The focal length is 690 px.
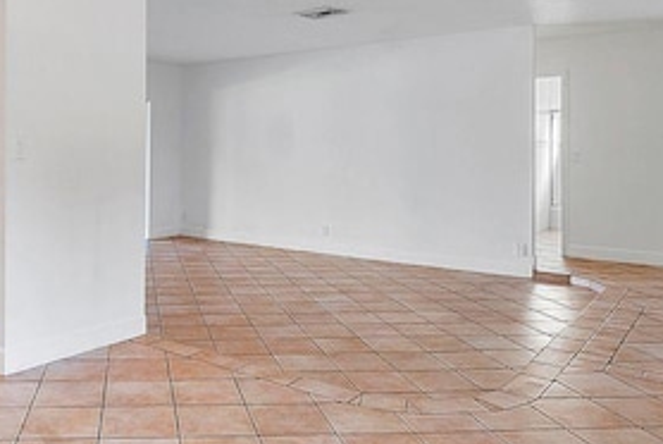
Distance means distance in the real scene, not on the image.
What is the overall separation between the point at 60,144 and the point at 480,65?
4.50 m

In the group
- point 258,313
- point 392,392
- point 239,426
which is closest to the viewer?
point 239,426

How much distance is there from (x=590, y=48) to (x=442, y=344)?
14.9 ft

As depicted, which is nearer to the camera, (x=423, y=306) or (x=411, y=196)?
(x=423, y=306)

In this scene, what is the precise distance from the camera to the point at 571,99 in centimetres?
786

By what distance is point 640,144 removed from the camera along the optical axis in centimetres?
753

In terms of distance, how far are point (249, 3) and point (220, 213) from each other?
154 inches

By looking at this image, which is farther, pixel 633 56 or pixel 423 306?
pixel 633 56

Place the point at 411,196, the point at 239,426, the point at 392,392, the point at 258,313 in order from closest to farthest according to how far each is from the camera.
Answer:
the point at 239,426
the point at 392,392
the point at 258,313
the point at 411,196

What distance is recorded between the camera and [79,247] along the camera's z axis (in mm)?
3648

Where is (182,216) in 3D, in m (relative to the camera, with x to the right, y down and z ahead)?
(-1.98, -0.08, 8.95)

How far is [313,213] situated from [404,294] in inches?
92.9

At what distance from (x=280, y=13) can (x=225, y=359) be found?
3.07 m

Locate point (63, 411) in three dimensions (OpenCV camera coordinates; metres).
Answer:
(-1.17, 0.83, 2.91)

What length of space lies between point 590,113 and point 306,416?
5697 millimetres

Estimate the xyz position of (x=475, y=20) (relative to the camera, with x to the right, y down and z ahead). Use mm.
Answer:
(1184, -1755, 6266)

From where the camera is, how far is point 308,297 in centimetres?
560

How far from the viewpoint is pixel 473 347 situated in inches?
174

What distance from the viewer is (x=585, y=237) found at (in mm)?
7915

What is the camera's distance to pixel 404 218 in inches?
292

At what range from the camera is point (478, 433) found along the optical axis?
3.12 m

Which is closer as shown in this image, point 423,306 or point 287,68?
point 423,306

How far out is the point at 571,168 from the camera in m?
7.93
